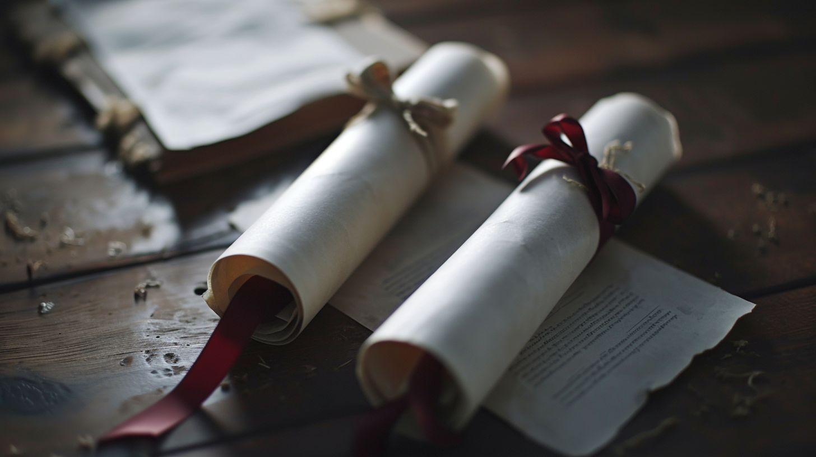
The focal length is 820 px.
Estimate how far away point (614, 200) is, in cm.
44.6
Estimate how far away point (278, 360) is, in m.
0.421
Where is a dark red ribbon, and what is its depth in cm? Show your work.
Position in the image: (209, 359)
Edge pixels: (107, 441), (278, 284)
Apparent size = √((278 - 107)² + (441 - 284)²) = 232 px
True size ≈ 11.5 cm
Distance = focal length · true size / apparent size = 820 · 11.5 / 232 = 40.6 cm
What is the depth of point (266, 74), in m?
0.606
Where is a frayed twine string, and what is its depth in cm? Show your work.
Position in the image: (409, 109)
Edge pixels: (349, 73), (446, 145)
Apparent size = √((446 - 349)² + (145 - 73)²) = 121 px
True size ≈ 7.3 cm
Distance = focal length · true size / apparent size = 820 · 7.3 / 121 = 49.5 cm
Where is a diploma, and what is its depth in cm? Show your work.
Position in the image: (513, 267)
Edge pixels: (379, 404), (658, 108)
Apparent size = √((658 - 379)² + (404 - 108)²) = 407 px
True size ≈ 19.6 cm
Distance = focal length · true size / apparent size = 820 · 19.6 / 407 = 39.5 cm
